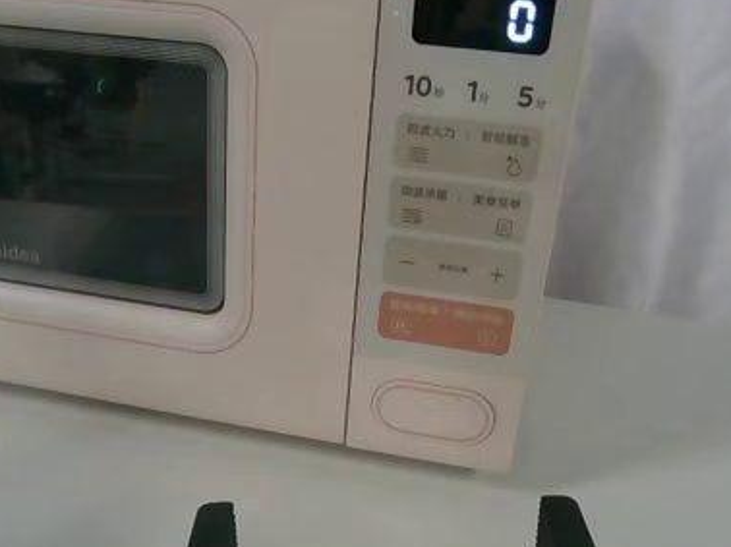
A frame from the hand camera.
Input: Check the length of the wide cream button at (436, 412). No need to be exact.
Output: 58 millimeters
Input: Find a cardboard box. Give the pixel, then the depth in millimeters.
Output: cardboard box not found
